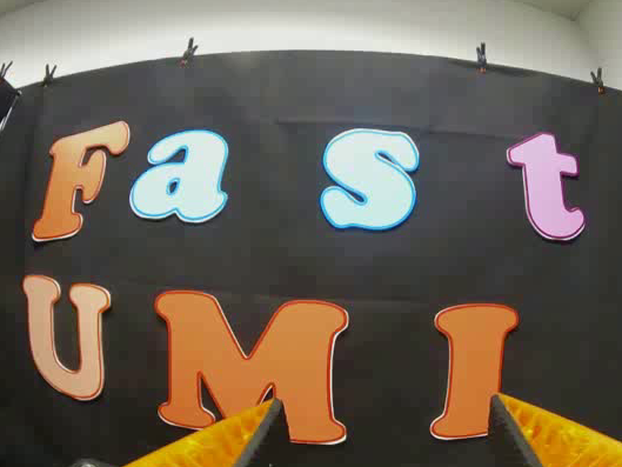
distance from camera to point [503, 154]: 70 centimetres
measured distance point [472, 224] to point [156, 317]: 61 centimetres
depth at point [475, 284]: 62 centimetres
camera-to-point [334, 180] distance: 71 centimetres
